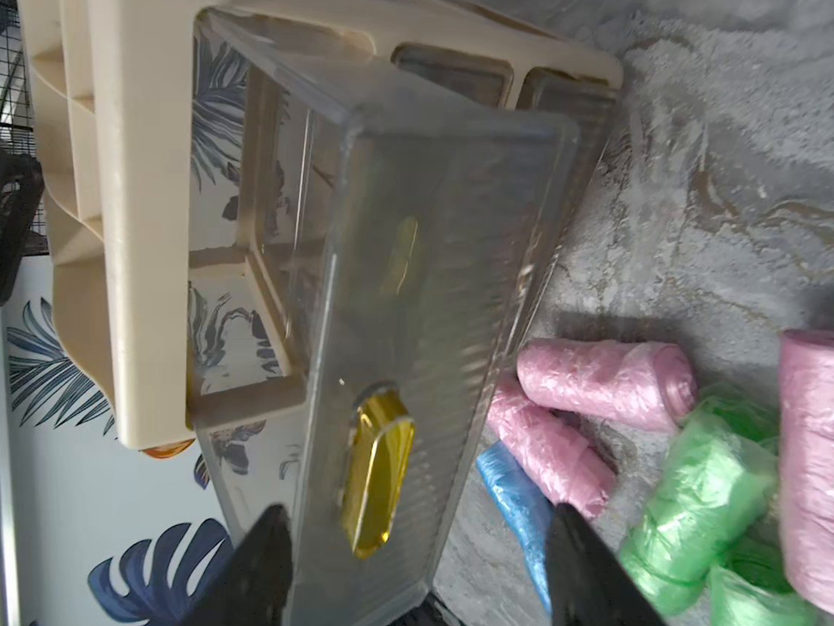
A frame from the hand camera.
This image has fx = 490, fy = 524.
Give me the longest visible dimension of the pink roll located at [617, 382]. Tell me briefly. It measures roughly 102 mm.
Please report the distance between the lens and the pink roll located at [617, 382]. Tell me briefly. Looks like 258 mm.
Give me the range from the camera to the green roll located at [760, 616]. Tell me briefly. I'd say 209 mm.
